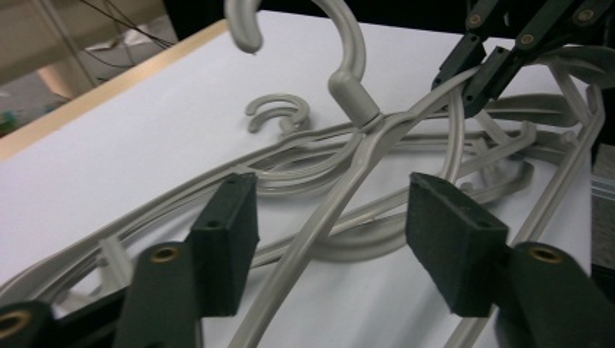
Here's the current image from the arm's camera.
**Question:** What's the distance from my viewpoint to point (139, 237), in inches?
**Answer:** 9.5

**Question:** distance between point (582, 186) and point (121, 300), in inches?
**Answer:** 12.5

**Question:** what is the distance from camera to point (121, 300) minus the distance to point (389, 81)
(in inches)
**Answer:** -12.2

